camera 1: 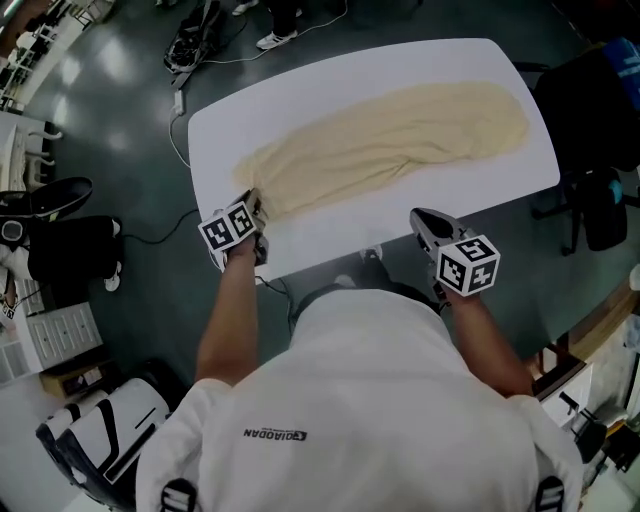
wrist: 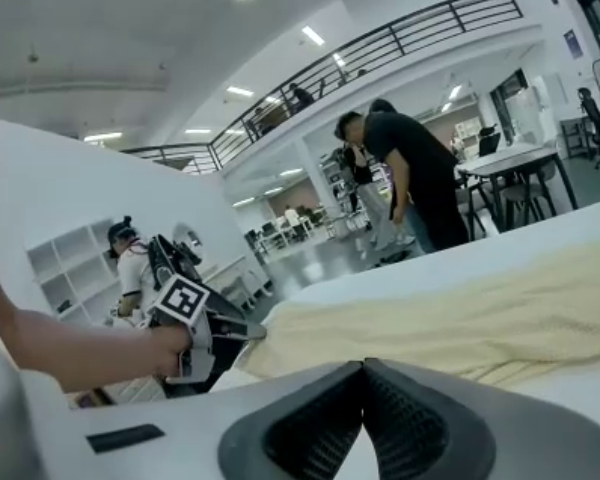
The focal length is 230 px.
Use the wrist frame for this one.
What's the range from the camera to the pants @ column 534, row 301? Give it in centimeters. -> about 23 cm
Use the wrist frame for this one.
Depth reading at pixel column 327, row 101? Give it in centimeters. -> about 422 cm
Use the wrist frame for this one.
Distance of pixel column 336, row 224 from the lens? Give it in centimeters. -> about 495 cm
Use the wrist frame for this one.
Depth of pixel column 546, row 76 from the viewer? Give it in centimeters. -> about 203 cm
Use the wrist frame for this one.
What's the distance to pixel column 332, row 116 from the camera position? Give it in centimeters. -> about 436 cm
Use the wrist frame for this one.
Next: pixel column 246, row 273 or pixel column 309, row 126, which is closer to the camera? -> pixel column 246, row 273
